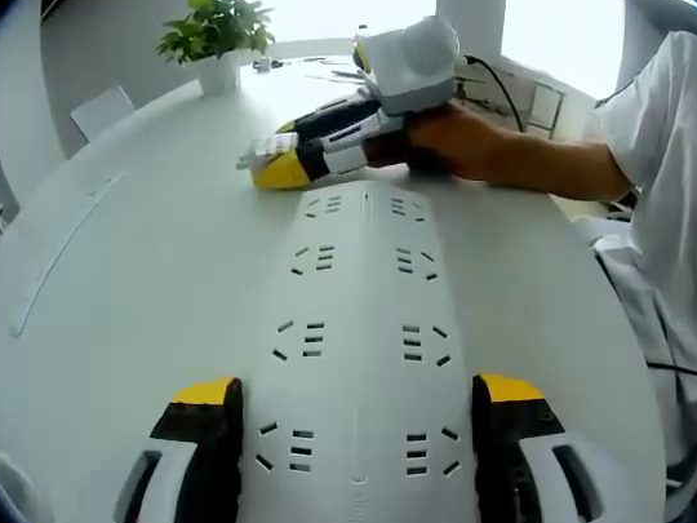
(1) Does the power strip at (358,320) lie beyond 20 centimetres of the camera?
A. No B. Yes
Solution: A
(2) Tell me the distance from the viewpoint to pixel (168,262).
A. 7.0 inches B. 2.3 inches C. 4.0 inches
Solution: A
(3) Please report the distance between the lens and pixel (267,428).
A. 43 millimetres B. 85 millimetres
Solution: B
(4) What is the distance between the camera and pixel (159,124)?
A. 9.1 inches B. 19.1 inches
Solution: B
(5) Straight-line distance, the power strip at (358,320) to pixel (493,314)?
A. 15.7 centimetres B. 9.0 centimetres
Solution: B
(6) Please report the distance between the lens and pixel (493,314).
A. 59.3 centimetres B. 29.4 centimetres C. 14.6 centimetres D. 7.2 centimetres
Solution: C
